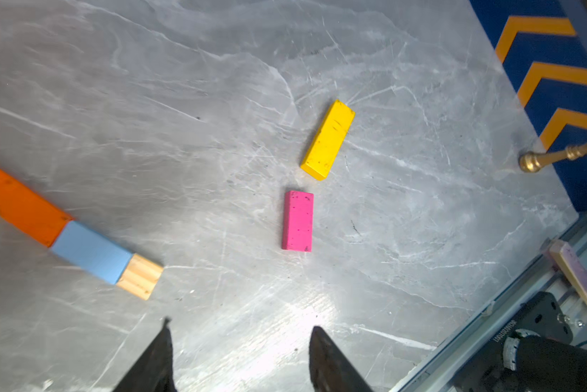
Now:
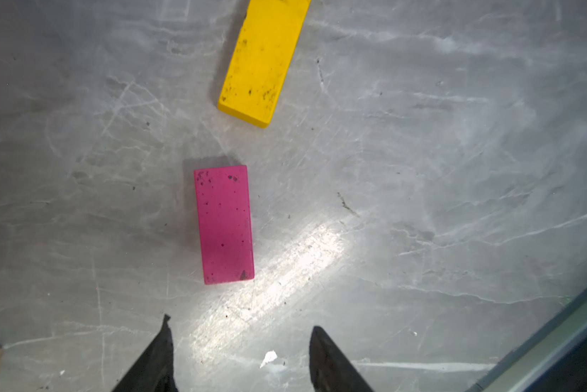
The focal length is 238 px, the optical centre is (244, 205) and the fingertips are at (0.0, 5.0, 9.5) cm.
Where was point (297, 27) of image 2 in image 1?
[341, 140]
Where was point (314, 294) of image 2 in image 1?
[336, 275]
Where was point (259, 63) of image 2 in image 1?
[324, 151]
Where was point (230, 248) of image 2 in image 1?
[301, 232]
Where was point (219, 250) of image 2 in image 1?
[296, 232]
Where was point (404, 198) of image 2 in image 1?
[384, 231]
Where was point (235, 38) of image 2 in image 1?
[314, 139]
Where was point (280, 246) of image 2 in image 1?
[320, 242]
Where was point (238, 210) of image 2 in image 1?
[308, 214]
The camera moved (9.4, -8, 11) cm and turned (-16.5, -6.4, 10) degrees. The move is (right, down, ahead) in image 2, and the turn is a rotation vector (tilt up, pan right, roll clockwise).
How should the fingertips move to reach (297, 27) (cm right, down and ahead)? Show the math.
Same point in image 1: (341, 140)
Lens distortion: small
Corrected for the turn = (341, 140) rotated by (16.5, 6.4, -10) degrees = (369, 28)
Shift in x = 369 - 297 = 72 px
Pixels from centre = 369 - 244 = 125 px
Depth = (focal length · move right - pixels from centre · move ahead) / shift = (238 · 9.4 - 125 · 11) / 72 = (2237.2 - 1375) / 72 = 862.2 / 72 = 12.0 cm
Right of the camera ≈ 2.7 cm
Down from the camera ≈ -8.4 cm
From the fingertips = (right, down, depth) - fingertips = (2.7, -8.4, 12.0) - (0.0, 5.0, 9.5) = (2.7, -13.4, 2.5) cm
Between the fingers? no
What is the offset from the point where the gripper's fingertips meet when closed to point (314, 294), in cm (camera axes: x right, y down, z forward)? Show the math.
Same point in image 1: (336, 275)
Lens distortion: small
Corrected for the turn = (336, 275) rotated by (16.5, 6.4, -10) degrees = (370, 187)
Shift in y = 187 - 294 = -107 px
Pixels from centre = 187 - 205 = -18 px
Depth = (focal length · move down - pixels from centre · move ahead) / shift = (238 · (-8) - (-18) · 11) / (-107) = (-1904 - (-198)) / (-107) = -1706 / (-107) = 15.9 cm
Right of the camera ≈ 4.7 cm
Down from the camera ≈ 5.5 cm
From the fingertips = (right, down, depth) - fingertips = (4.7, 5.5, 15.9) - (0.0, 5.0, 9.5) = (4.7, 0.5, 6.4) cm
Between the fingers? no
